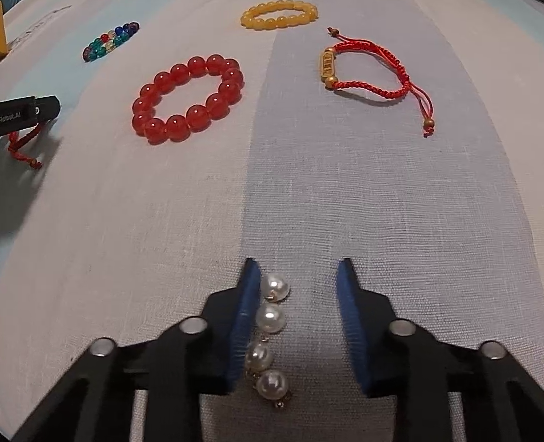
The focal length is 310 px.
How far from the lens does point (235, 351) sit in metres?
0.076

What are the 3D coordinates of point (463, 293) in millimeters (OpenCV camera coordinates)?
(80, 33, 110)

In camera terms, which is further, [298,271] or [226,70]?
[226,70]

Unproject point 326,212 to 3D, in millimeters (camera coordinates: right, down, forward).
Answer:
(24, -3, 135)

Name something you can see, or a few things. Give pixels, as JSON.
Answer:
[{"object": "pearl strand", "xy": [270, 318]}]

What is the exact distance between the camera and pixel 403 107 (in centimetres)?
16.3

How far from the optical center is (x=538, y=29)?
24.1cm

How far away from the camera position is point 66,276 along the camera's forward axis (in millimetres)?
129

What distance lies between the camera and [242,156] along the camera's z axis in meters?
0.154

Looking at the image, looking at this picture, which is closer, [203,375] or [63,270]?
[203,375]

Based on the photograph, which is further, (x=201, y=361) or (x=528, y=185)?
(x=528, y=185)

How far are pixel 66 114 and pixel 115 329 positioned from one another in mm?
173

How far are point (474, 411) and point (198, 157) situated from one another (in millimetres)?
158

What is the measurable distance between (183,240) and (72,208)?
7.6 cm

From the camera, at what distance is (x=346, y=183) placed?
141mm

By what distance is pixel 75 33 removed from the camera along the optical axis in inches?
11.48

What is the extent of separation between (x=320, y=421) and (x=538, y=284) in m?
0.118

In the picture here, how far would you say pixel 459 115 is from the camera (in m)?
0.157
